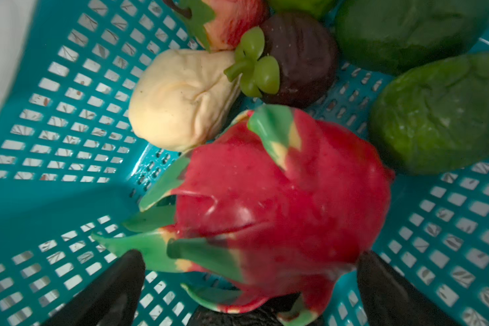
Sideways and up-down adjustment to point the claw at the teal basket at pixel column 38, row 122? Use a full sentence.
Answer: Before approaching the teal basket at pixel column 38, row 122, the arm must first move 5.8 in to the left and 1.1 in up.
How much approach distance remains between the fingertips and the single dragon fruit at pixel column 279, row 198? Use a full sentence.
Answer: The axial distance from the jaws to the single dragon fruit at pixel column 279, row 198 is 0.4 in.
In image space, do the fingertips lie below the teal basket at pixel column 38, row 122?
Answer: Yes.
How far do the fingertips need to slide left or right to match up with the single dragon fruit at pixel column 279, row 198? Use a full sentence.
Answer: The side-to-side move that centers the gripper on the single dragon fruit at pixel column 279, row 198 is 0.5 in to the right.
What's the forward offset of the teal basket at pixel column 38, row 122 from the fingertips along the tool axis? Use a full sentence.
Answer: Measured along the approach axis, the fingertips are short of the teal basket at pixel column 38, row 122 by 3.1 in.
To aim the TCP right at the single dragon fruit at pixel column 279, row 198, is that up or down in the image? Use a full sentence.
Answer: The gripper, to aim squarely at the single dragon fruit at pixel column 279, row 198, must move in the image up.
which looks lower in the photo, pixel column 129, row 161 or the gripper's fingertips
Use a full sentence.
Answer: The gripper's fingertips are lower in the photo.
